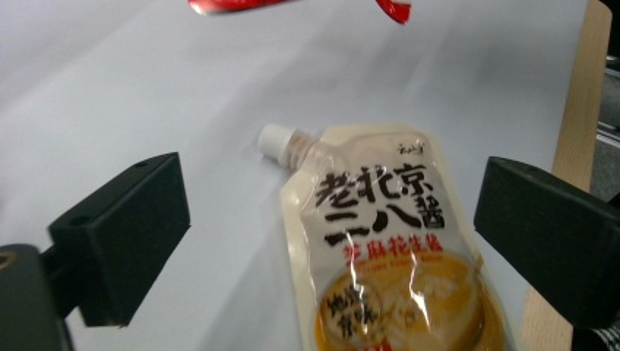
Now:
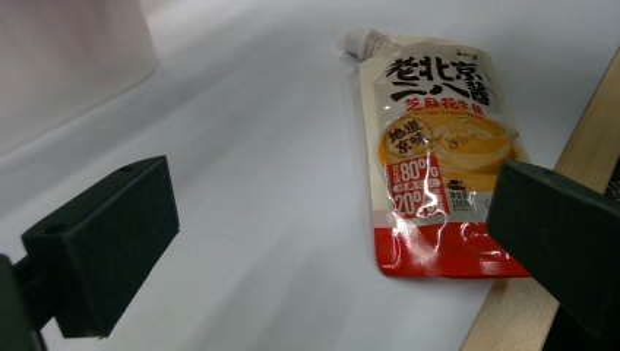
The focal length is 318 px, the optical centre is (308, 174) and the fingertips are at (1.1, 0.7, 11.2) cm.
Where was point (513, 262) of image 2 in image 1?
out of view
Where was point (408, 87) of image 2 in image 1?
[345, 222]
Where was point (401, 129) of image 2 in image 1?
[342, 297]
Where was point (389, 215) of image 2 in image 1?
out of view
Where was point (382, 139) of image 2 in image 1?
[319, 311]
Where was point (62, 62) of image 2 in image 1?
out of view
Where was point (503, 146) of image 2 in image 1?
[470, 300]
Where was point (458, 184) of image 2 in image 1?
out of view
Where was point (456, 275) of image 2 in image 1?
out of view
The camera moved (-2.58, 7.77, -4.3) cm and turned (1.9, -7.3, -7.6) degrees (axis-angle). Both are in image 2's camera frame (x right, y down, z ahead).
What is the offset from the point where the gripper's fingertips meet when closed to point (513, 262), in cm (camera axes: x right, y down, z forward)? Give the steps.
In image 1: out of view, so can't triangulate
Depth by eye: about 13.2 cm
Right of the camera = (x - centre x) * depth / focal length = (513 - 308) * 13.2 / 318 = 8.5 cm
Down from the camera = (y - centre y) * depth / focal length = (262 - 174) * 13.2 / 318 = 3.7 cm
Offset = (right, down, depth) - fingertips = (8.5, 3.7, 13.2) - (1.1, 0.7, 11.2) = (7.4, 3.0, 2.0) cm
If I closed now, would that point be between the fingertips? no
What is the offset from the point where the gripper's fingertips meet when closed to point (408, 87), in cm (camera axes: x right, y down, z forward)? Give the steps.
In image 1: (345, 222)
Lens distortion: small
Without the rotation = (345, 222) rotated by (-1.9, 7.3, 7.6) degrees = (379, 241)
Shift in y = 241 - 87 = 154 px
Pixels from centre = 241 - 174 = 67 px
Depth = (focal length * move down - pixels from centre * move ahead) / shift = (318 * 7.77 - 67 * (-4.3)) / 154 = (2470.86 - (-288.1)) / 154 = 2758.96 / 154 = 17.9 cm
Right of the camera = (x - centre x) * depth / focal length = (408 - 308) * 17.9 / 318 = 5.6 cm
Down from the camera = (y - centre y) * depth / focal length = (87 - 174) * 17.9 / 318 = -4.9 cm
Offset = (right, down, depth) - fingertips = (5.6, -4.9, 17.9) - (1.1, 0.7, 11.2) = (4.5, -5.6, 6.7) cm
If I closed now, would that point be between the fingertips? no
